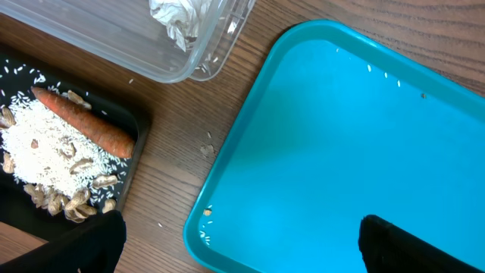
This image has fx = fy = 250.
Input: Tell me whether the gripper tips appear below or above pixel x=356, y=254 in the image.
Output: Above.
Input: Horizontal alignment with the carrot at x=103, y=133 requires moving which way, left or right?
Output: Left.
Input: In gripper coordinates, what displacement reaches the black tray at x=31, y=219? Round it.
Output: 0.27 meters left, then 0.15 meters down, then 0.16 meters forward.
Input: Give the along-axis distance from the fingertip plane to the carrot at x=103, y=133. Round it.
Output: 0.16 meters.
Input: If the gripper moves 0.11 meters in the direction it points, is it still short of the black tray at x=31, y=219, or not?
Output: Yep.
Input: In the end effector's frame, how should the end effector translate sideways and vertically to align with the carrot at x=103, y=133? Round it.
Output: 0.14 meters left, then 0.03 meters down.
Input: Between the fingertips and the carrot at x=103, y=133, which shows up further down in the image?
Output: The fingertips.
